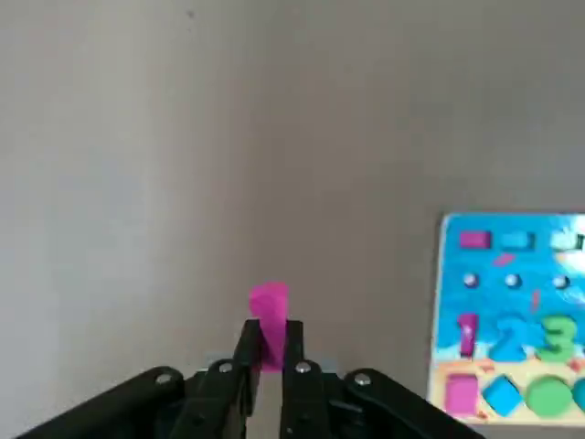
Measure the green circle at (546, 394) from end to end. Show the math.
Physical span ≈ 3.6 cm
Edge pixels: (533, 381), (564, 412)
Apparent span = √((564 − 533)² + (412 − 381)²) = 44 px
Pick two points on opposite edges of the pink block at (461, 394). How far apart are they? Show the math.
Physical span ≈ 2.6 cm
Edge pixels: (446, 393), (478, 396)
Apparent span = √((478 − 446)² + (396 − 393)²) = 32 px
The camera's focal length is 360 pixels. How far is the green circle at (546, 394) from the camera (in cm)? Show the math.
Distance from the camera = focal length × physical span / apparent span = 360 × 3.6 / 44 = 29.5 cm
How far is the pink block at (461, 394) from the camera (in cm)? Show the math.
Distance from the camera = focal length × physical span / apparent span = 360 × 2.6 / 32 = 29.2 cm
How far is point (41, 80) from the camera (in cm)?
26.4
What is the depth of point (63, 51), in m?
0.260
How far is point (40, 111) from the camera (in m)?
0.267
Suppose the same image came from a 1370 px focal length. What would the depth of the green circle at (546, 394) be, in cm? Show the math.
Distance from the camera = focal length × physical span / apparent span = 1370 × 3.6 / 44 = 112.1 cm
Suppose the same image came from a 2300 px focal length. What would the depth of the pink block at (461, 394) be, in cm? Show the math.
Distance from the camera = focal length × physical span / apparent span = 2300 × 2.6 / 32 = 186.9 cm
